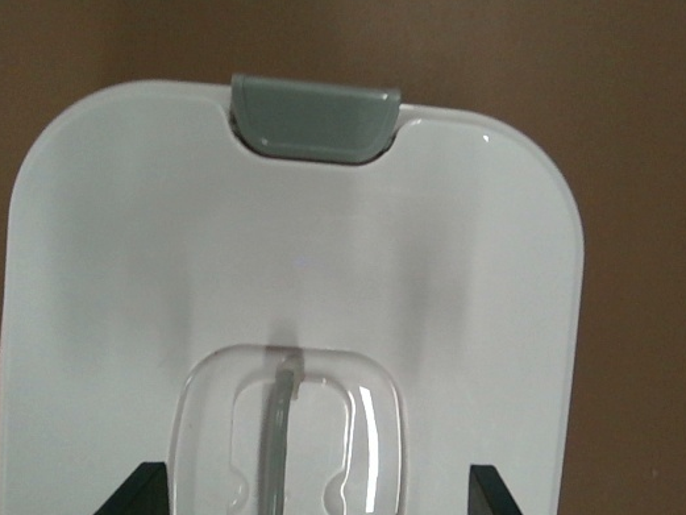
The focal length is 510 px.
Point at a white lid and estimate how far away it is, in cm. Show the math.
Location: (171, 253)
Edge pixels: (2, 334), (570, 376)
Size in pixels = √((570 - 2)² + (376 - 334)²) = 570 px
Physical size ≈ 23.8 cm
Depth = focal length · physical size / size in pixels = 510 · 23.8 / 570 = 21.3 cm
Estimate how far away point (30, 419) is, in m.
0.210
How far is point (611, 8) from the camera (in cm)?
35.9
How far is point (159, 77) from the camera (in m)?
0.350
